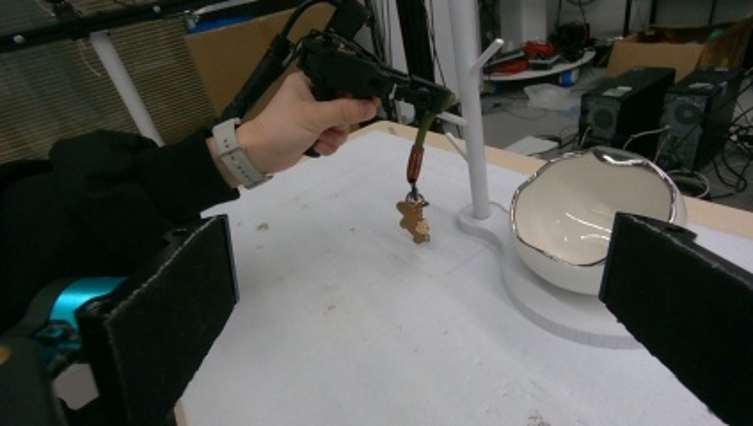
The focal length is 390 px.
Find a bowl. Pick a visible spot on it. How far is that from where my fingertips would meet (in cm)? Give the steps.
Where the fingertips would meet: at (406, 235), depth ≈ 11.2 cm
Bowl: at (597, 181), depth ≈ 35.2 cm
Forward = object depth − fingertip depth = 35.2 − 11.2 = 24.0 cm
Right of the fingertips ≈ 19.4 cm
Down from the fingertips ≈ -3.5 cm
Total distance = √(forward² + right² + down²) = √(24.0² + 19.4² + (-3.5)²) = 31.1 cm
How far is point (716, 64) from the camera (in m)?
2.280
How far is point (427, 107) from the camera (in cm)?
36.5
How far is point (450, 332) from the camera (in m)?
0.351
